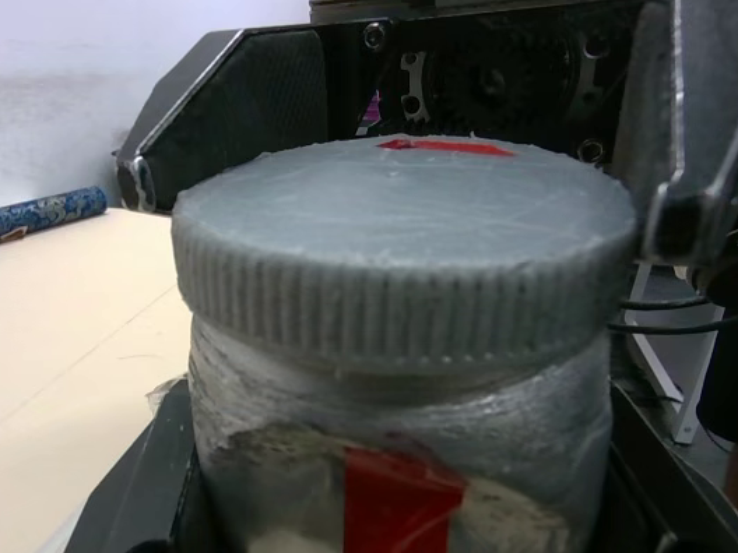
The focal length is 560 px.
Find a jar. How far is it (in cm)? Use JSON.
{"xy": [400, 298], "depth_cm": 5.0}
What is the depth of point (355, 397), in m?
0.05
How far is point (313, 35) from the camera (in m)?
0.09
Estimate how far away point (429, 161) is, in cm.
6.8
